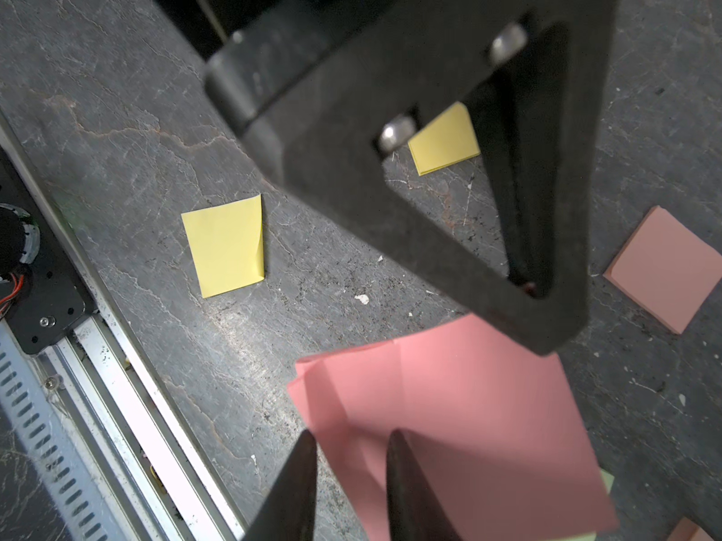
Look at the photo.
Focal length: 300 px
Q: Where along the depth axis is the surface at (244,356), counting from the camera?
A. 28 centimeters B. 47 centimeters C. 81 centimeters D. 16 centimeters
A: A
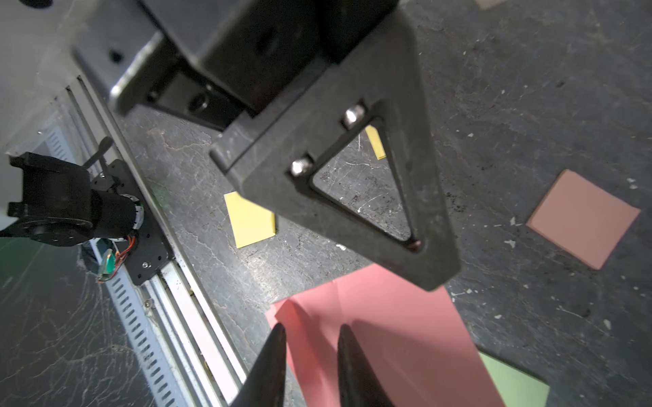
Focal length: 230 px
Q: Where along the depth axis is the surface at (526,82), counting from the camera?
A. 30 centimeters B. 18 centimeters C. 50 centimeters
A: A
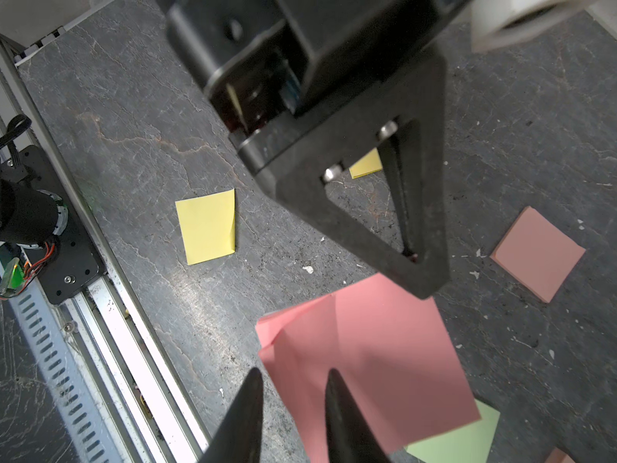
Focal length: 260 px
Q: Where along the depth axis is the surface at (586,70), counting from the camera?
A. 7 centimeters B. 12 centimeters C. 21 centimeters D. 37 centimeters
A: D
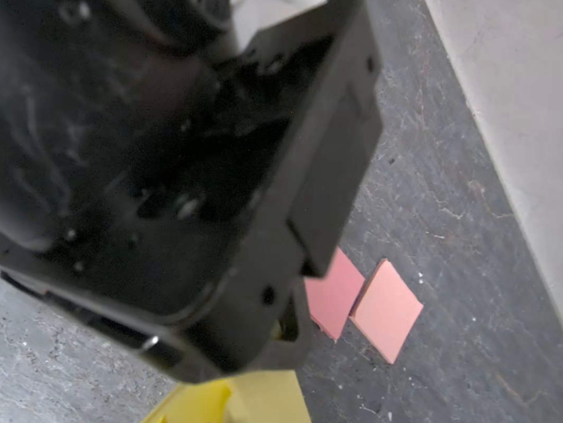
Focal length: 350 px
Q: Where along the depth axis is the surface at (436,91), counting from the camera?
A. 28 centimeters B. 16 centimeters C. 49 centimeters
A: C
